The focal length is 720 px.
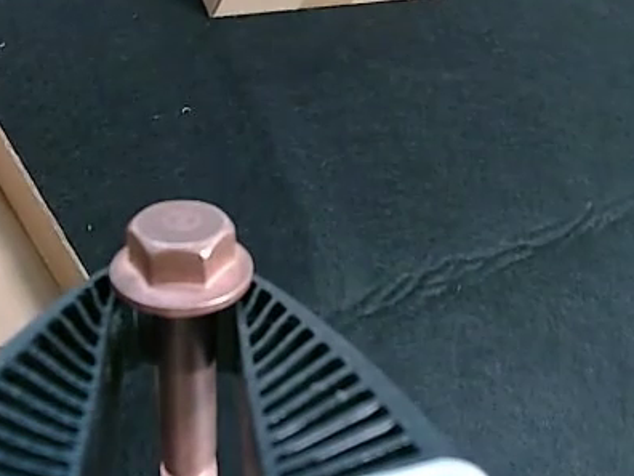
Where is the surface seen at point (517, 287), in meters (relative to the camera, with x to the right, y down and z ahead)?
(0.115, 0.028, 0.429)

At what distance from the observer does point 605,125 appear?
537mm

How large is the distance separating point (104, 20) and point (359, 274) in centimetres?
21.2

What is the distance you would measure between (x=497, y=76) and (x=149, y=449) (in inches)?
13.89

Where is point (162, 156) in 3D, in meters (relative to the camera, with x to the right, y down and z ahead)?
(-0.083, -0.044, 0.384)

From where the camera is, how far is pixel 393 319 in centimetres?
38.6

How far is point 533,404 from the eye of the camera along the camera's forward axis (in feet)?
1.29

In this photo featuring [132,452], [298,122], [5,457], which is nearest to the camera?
[5,457]

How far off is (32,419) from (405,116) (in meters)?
0.40

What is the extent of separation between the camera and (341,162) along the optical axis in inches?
16.77

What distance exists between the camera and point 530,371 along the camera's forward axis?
0.40 metres

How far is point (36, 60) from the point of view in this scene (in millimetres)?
384

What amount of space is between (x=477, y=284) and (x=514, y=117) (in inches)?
5.71

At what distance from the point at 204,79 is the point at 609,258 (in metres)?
0.28

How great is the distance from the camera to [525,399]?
0.39 metres

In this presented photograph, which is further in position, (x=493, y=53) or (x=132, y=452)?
(x=493, y=53)

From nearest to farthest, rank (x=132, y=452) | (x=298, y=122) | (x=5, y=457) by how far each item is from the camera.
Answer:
(x=5, y=457)
(x=132, y=452)
(x=298, y=122)

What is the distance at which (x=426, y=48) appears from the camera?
1.662 ft

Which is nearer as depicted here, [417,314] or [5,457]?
[5,457]

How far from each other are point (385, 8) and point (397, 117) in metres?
0.10

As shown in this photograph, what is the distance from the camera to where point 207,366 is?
0.383 ft

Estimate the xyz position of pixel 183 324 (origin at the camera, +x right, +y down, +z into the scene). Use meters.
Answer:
(-0.020, 0.013, 0.109)

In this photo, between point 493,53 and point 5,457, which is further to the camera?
point 493,53
